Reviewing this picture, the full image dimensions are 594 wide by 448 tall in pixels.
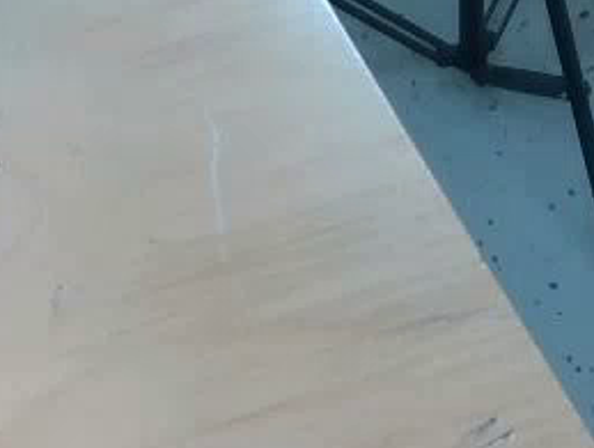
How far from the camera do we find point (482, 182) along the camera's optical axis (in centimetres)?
134.4

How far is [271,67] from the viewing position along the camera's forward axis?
1.316ft

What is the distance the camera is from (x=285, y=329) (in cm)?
34.3

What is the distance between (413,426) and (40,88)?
6.07 inches

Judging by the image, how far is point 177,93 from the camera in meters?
0.40

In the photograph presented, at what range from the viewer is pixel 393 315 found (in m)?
0.34

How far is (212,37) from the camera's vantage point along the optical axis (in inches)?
16.18

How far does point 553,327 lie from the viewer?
48.53 inches

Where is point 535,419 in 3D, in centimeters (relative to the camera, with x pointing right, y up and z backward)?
(5.5, -4.5, -32.0)

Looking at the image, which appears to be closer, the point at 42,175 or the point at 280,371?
the point at 280,371

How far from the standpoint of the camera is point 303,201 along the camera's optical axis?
369 millimetres

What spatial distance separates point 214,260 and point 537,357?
8.6 cm

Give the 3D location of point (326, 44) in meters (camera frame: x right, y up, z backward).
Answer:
(0.009, 0.051, -0.405)

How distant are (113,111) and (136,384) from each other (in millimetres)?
92

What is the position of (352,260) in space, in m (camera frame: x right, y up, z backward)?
(0.014, -0.009, -0.355)

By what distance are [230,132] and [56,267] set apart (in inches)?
2.43

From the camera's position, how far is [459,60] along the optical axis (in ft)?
4.60

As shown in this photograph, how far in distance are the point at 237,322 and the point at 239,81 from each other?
83mm

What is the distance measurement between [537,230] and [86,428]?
39.78 inches
